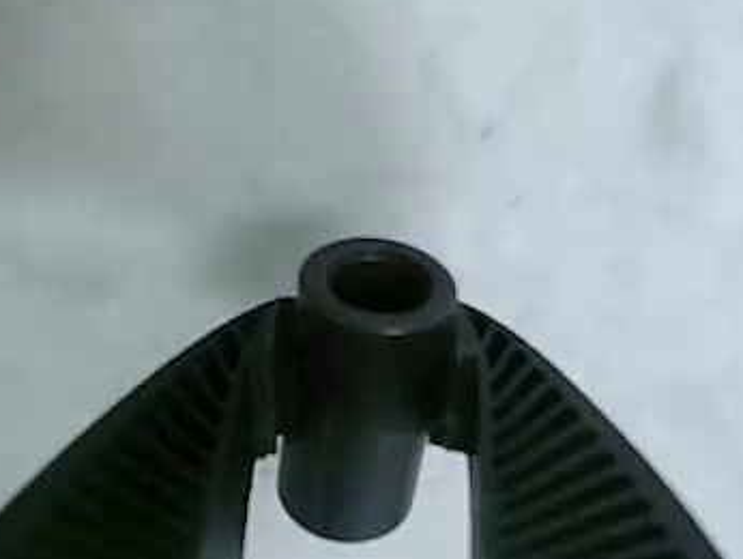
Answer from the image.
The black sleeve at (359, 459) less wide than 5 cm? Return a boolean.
true
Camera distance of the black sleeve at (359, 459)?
Somewhere near 12.1 cm.
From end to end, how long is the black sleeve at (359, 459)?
4.1 cm.
